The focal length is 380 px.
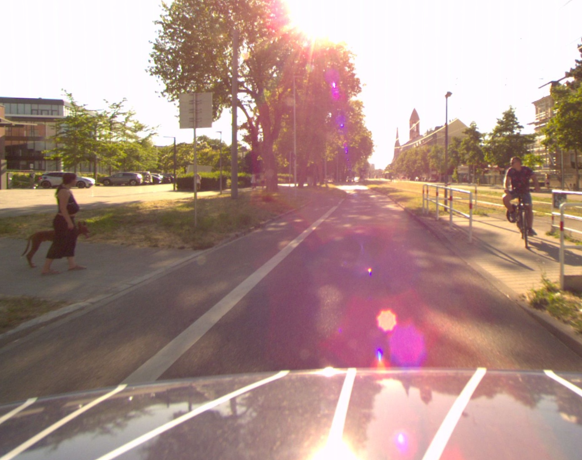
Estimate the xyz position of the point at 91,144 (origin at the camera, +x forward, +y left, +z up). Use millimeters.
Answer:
(50728, 23927, 10801)

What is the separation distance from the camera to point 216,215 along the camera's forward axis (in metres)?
15.9

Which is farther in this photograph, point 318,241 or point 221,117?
point 221,117

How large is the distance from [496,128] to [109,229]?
47541 mm

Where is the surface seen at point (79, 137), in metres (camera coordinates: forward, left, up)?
(45.25, 22.57, 10.42)

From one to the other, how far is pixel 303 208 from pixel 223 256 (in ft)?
39.3

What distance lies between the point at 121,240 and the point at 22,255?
2.01 metres

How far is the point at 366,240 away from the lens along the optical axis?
9.83 metres

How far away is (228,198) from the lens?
26.2 metres

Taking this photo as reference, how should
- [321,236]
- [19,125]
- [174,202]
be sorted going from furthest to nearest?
[19,125] → [174,202] → [321,236]

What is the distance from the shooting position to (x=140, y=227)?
13.0 meters

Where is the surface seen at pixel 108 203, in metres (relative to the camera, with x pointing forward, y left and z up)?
(20.66, 8.73, 1.44)

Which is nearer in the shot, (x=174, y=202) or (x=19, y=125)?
(x=174, y=202)

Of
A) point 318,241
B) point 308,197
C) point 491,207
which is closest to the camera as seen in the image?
point 318,241

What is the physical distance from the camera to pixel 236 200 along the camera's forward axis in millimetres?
23572

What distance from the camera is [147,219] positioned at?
1457 centimetres

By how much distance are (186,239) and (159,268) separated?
6.46 feet

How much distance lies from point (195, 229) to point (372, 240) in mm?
4903

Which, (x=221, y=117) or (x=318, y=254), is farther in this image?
(x=221, y=117)

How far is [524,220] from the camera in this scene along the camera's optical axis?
719 centimetres

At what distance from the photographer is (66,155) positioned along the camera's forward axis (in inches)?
1998

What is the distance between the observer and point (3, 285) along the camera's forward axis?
701 cm

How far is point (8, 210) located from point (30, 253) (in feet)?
32.8
